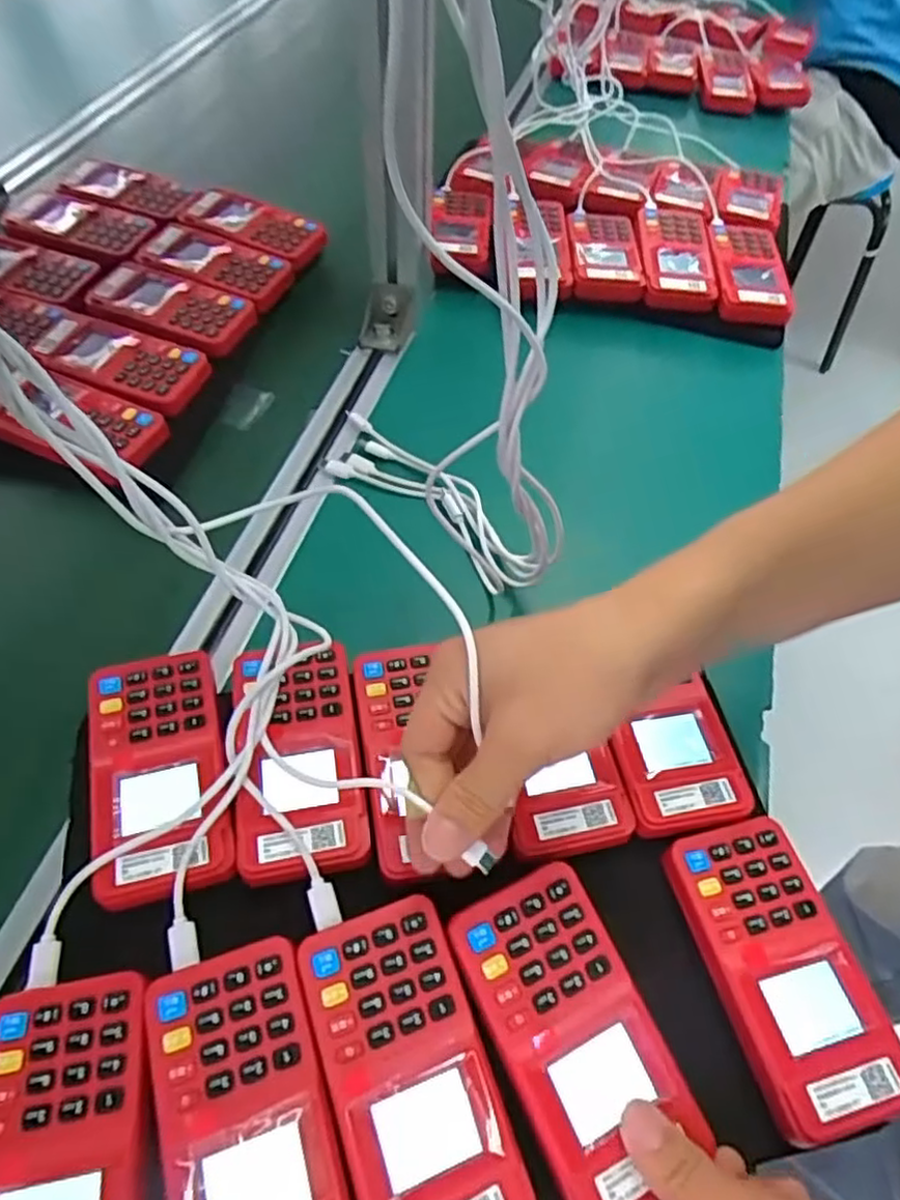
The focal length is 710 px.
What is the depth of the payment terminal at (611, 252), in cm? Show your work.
Opposite edges: (606, 214), (606, 304)
True size ≈ 8.0 cm
Size in the image = 304 - 214 = 90 px
Depth = focal length * true size / size in the image = 710 * 8.0 / 90 = 63.1 cm
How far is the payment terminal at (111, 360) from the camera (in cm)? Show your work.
Opposite edges: (36, 309), (212, 368)
True size ≈ 13.4 cm
Size in the image = sqrt((212 - 36)^2 + (368 - 309)^2) = 186 px
Depth = focal length * true size / size in the image = 710 * 13.4 / 186 = 51.2 cm
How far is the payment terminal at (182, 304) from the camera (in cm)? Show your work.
Opposite edges: (98, 281), (247, 335)
True size ≈ 12.3 cm
Size in the image = sqrt((247 - 98)^2 + (335 - 281)^2) = 158 px
Depth = focal length * true size / size in the image = 710 * 12.3 / 158 = 55.3 cm
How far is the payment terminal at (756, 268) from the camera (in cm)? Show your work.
Opposite edges: (750, 226), (750, 325)
True size ≈ 8.8 cm
Size in the image = 325 - 226 = 99 px
Depth = focal length * true size / size in the image = 710 * 8.8 / 99 = 63.1 cm
